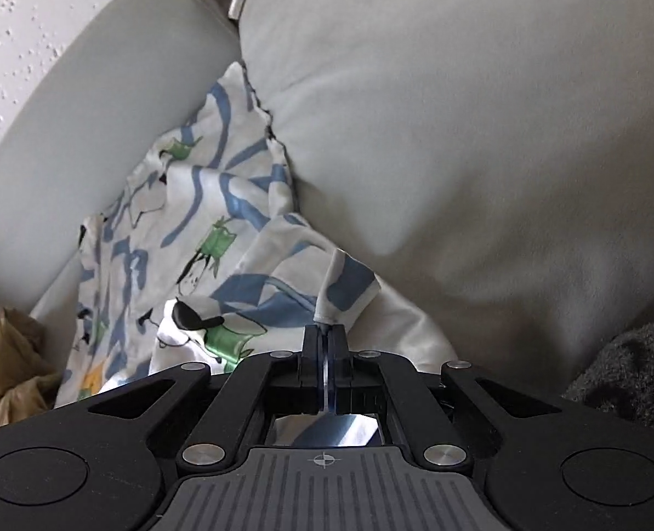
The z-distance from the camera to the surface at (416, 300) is 197 millimeters.
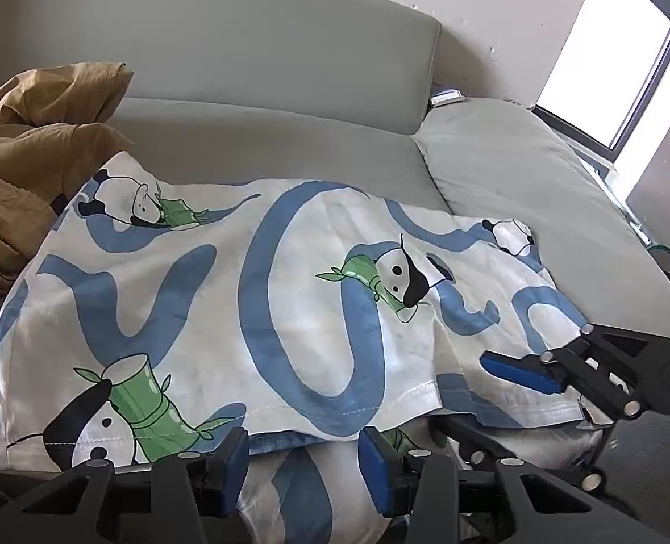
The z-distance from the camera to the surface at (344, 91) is 680 millimeters.
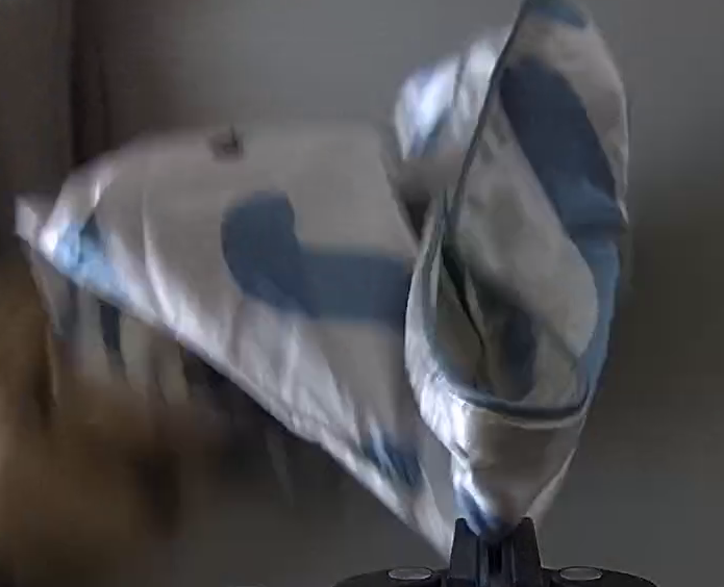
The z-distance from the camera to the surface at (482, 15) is 718 millimeters.
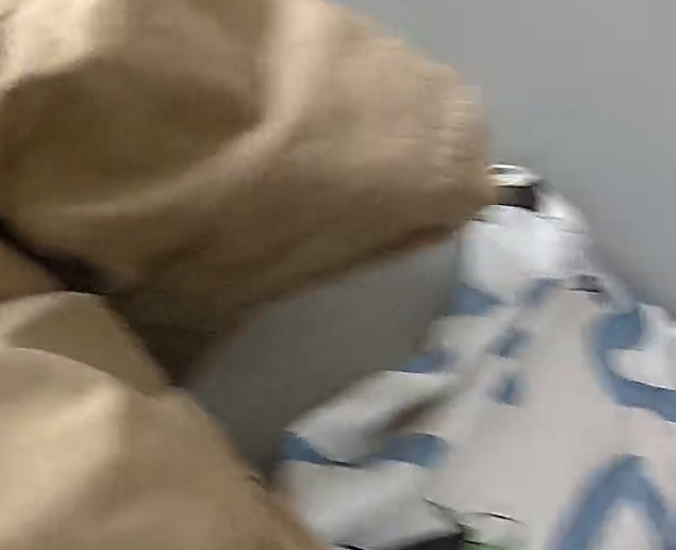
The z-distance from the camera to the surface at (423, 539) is 234 millimeters.
